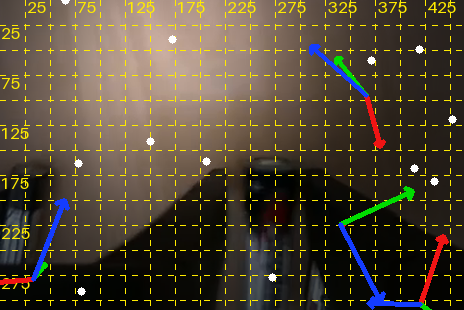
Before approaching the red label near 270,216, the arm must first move 0.002 metres left and 0.000 metres down.
